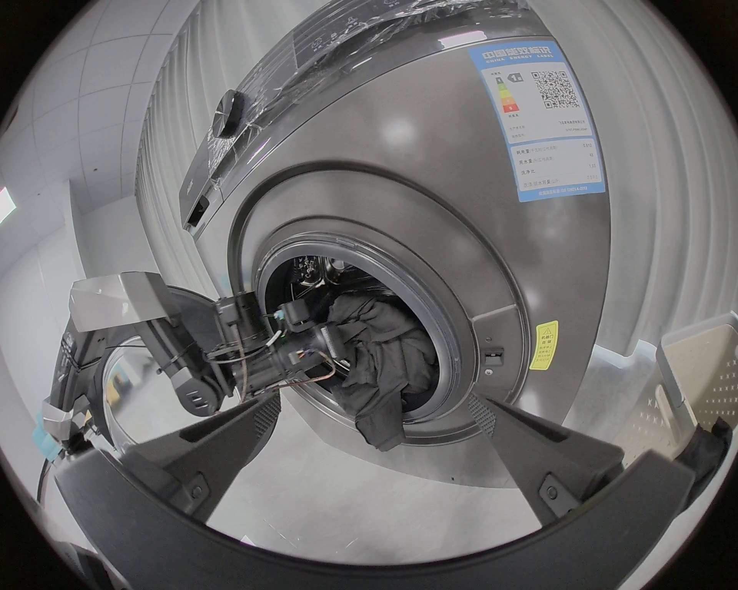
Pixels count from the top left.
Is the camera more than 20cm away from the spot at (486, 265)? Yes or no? no
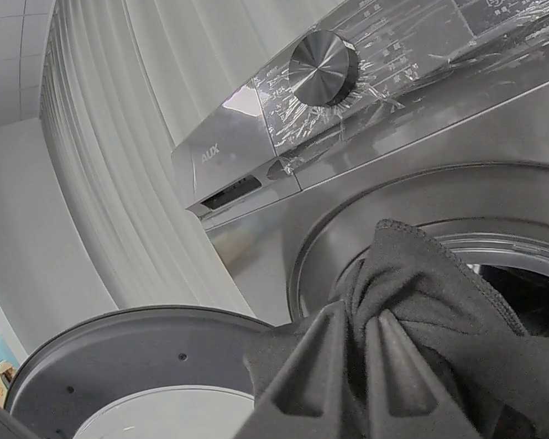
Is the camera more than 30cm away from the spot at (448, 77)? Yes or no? no
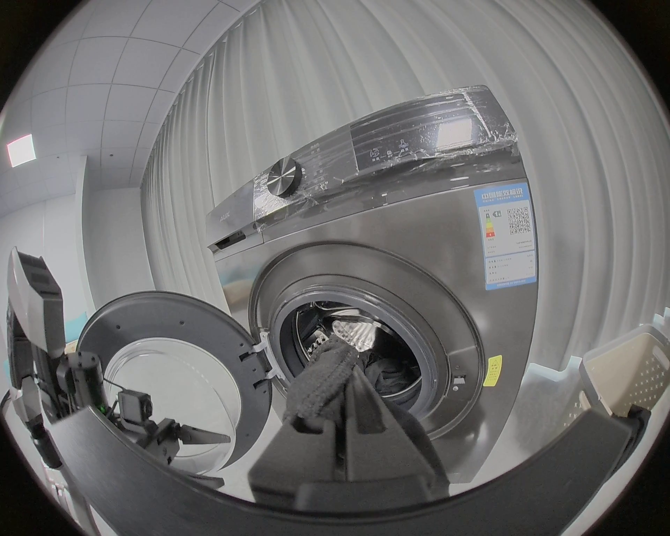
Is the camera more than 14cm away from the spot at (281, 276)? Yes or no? yes
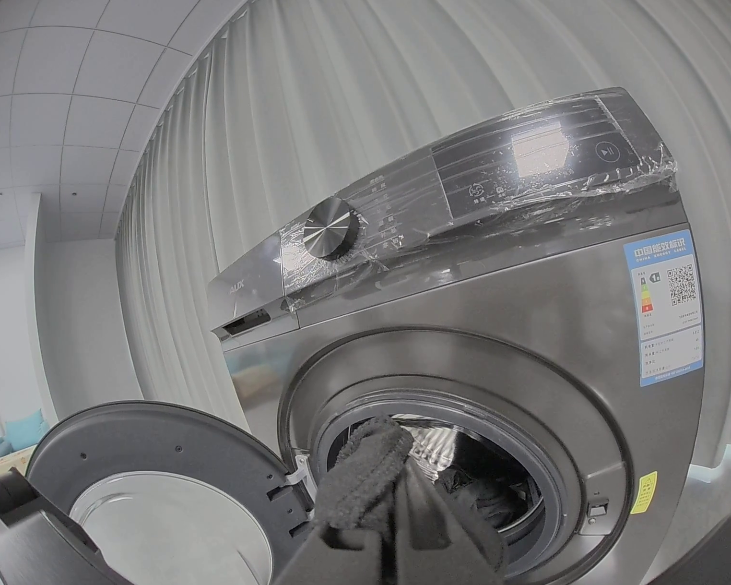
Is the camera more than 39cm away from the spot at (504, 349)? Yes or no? no
